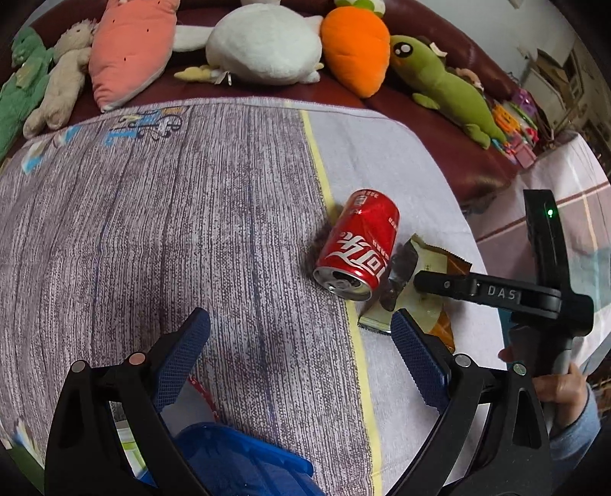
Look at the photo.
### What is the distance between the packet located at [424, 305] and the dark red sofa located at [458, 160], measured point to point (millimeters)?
Around 613 mm

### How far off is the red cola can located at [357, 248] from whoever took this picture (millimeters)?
Around 180 mm

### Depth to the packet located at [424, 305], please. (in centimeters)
Around 17.9 cm

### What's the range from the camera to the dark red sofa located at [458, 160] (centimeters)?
Around 55.3 cm

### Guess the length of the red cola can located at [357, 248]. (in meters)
Around 0.103 m

